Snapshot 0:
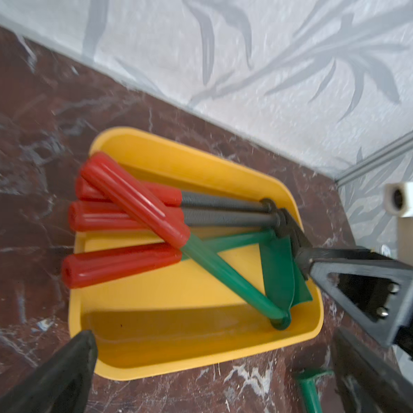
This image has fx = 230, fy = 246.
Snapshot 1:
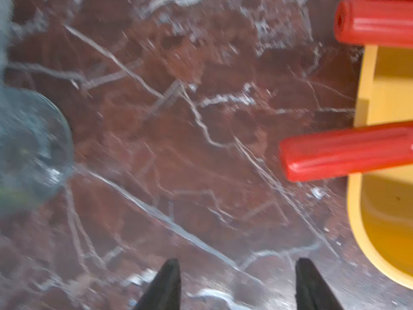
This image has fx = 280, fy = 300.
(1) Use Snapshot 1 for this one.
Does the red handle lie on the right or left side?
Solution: Right.
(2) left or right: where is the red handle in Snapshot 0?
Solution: Left.
